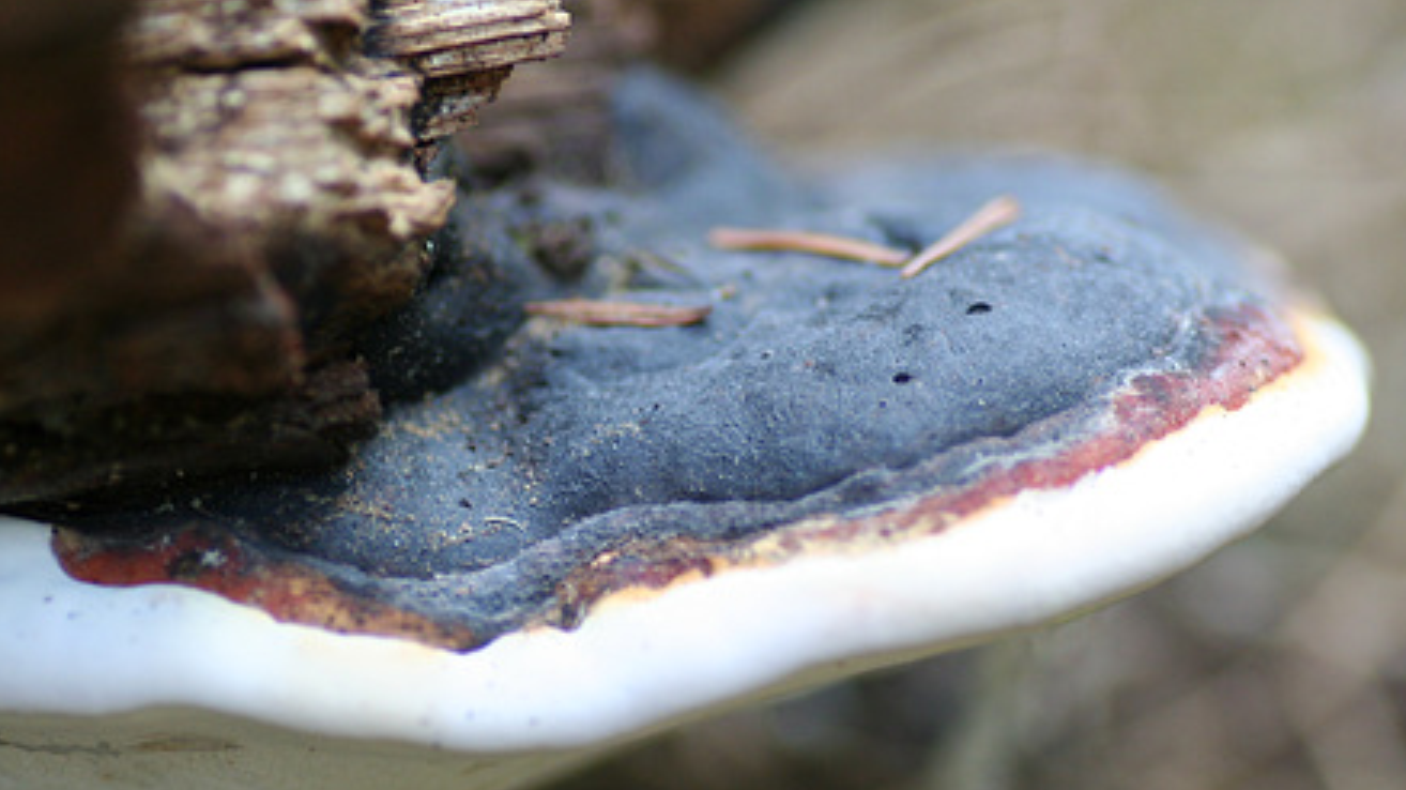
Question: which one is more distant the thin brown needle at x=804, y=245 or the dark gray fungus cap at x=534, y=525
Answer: It's the thin brown needle.

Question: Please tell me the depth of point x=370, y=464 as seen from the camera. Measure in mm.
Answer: Close to 122 millimeters.

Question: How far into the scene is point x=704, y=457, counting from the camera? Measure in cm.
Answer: Roughly 11.8 centimeters from the viewpoint.

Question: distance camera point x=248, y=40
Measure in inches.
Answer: The camera is 4.3 inches from point x=248, y=40.

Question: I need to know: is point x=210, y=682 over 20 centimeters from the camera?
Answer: No

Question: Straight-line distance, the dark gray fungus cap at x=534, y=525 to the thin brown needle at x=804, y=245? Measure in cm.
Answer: Roughly 4.5 centimeters.

